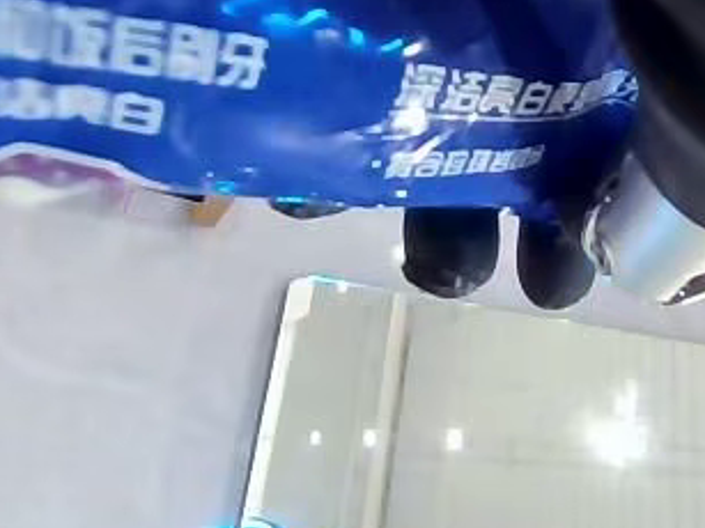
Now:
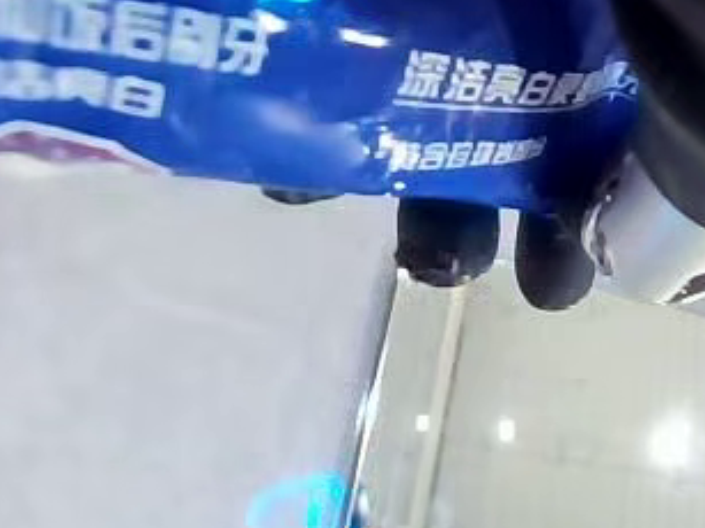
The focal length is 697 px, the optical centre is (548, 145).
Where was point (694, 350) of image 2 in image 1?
[635, 346]
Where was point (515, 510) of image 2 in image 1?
[467, 518]
